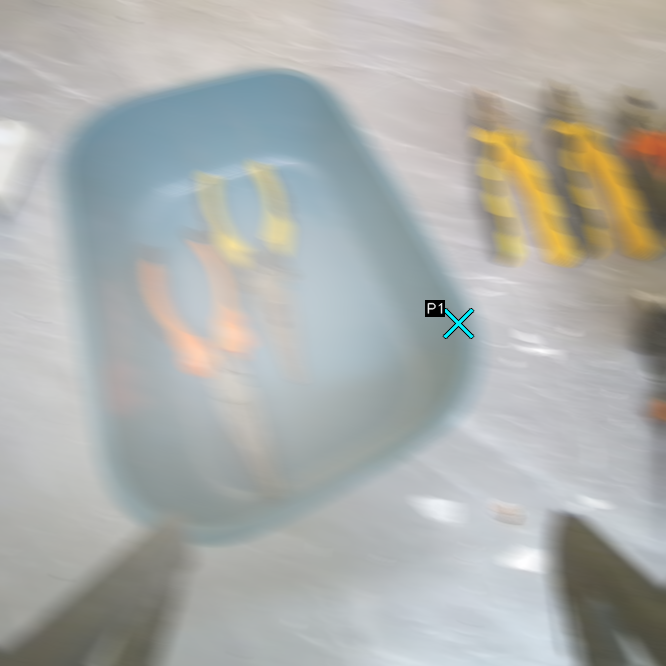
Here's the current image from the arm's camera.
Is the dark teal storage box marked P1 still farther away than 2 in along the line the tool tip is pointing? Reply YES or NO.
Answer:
YES.
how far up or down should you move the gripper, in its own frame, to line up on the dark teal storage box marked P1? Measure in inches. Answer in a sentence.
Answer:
In the tool frame, the up-or-down offset from the tool line to the dark teal storage box marked P1 is 0.2 in up.
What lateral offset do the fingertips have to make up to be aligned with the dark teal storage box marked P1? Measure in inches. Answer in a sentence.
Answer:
Measured sideways from the fingers, the position of the dark teal storage box marked P1 is 1.8 in right.
